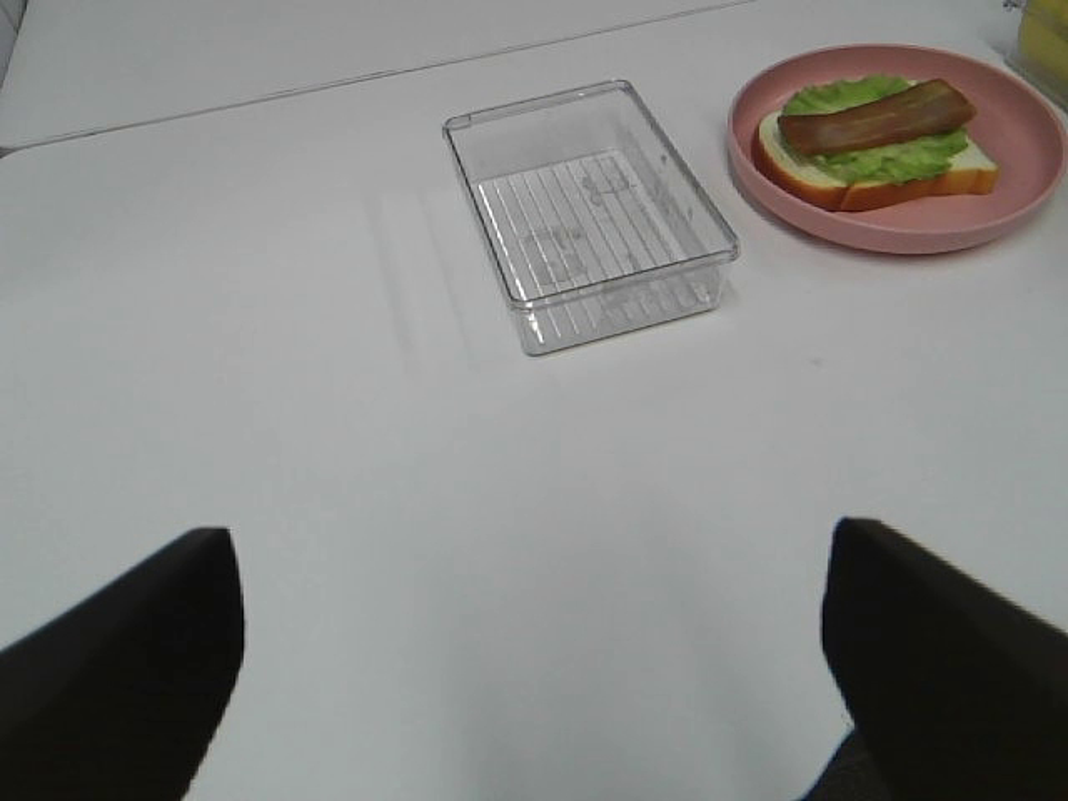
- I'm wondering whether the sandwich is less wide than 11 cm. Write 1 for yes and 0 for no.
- 0
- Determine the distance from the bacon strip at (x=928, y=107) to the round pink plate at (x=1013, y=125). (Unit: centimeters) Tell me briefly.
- About 6.6 cm.
